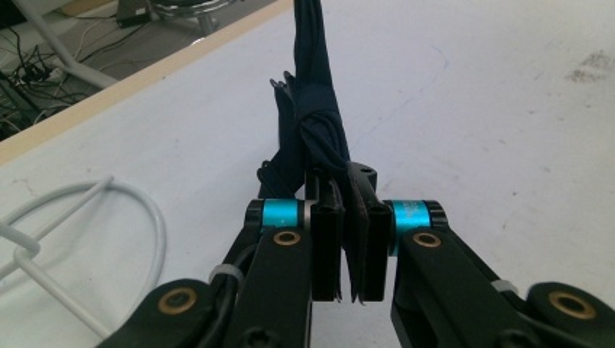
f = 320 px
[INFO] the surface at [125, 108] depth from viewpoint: 0.290 metres
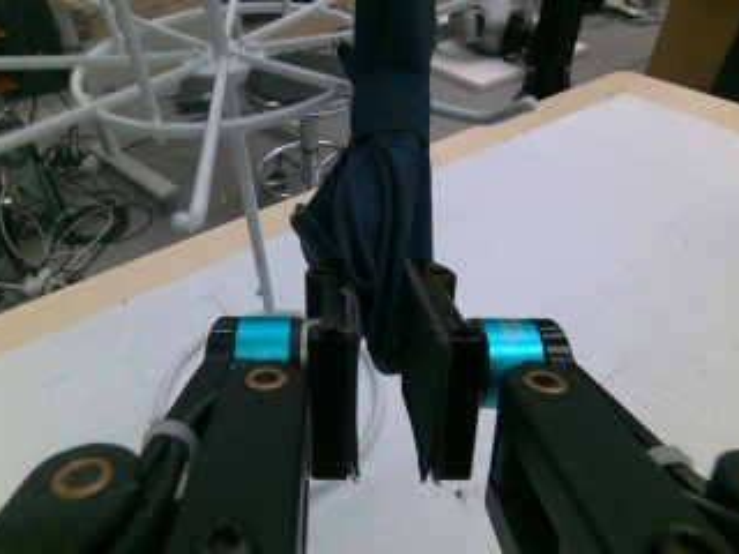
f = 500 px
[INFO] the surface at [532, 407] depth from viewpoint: 0.067 metres
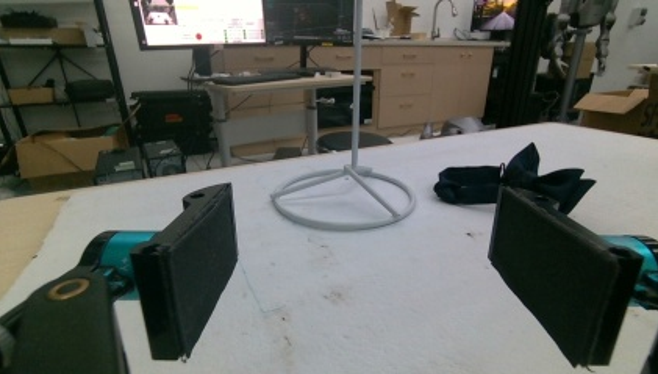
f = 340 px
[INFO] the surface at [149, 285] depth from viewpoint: 0.064 metres
